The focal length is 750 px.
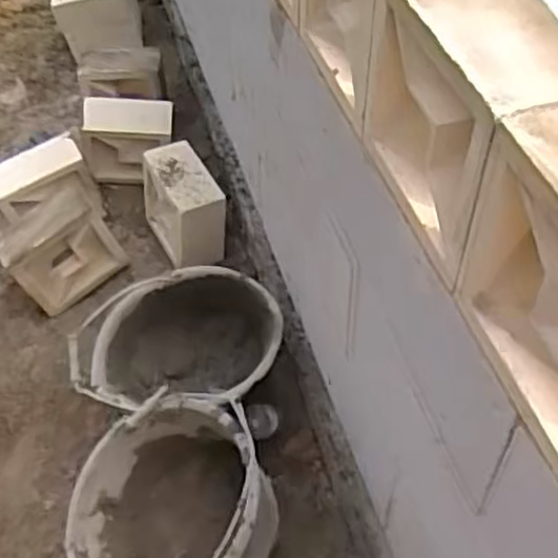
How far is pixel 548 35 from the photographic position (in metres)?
0.518

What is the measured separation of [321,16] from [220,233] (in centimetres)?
78.8

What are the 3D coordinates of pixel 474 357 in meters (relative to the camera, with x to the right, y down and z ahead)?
(0.234, 0.089, 0.926)

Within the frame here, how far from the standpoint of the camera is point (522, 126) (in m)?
0.465

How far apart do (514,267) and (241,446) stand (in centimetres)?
63.0

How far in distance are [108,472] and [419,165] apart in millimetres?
753

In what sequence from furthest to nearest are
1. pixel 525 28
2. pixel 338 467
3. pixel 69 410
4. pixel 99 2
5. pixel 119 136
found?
pixel 99 2 → pixel 119 136 → pixel 69 410 → pixel 338 467 → pixel 525 28

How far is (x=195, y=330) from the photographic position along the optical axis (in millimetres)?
1377

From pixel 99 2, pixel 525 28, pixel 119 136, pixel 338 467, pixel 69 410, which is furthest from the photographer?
pixel 99 2

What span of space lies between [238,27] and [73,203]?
455mm

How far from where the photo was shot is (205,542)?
4.025 feet

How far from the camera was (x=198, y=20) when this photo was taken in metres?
1.507

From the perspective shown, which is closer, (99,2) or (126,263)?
(126,263)

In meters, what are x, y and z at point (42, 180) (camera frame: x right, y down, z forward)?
(-0.468, -0.200, 1.481)

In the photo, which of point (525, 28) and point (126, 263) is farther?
point (126, 263)

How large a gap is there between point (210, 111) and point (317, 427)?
672mm

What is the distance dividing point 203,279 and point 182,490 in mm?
327

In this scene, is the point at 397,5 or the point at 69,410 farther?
the point at 69,410

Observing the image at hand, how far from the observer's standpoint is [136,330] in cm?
139.5

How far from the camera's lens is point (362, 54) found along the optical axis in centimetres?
69.2

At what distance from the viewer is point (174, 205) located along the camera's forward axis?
1457 millimetres

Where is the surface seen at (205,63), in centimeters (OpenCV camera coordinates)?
(-15.9, -46.7, 157.2)

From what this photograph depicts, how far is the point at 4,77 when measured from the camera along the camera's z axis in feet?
6.293
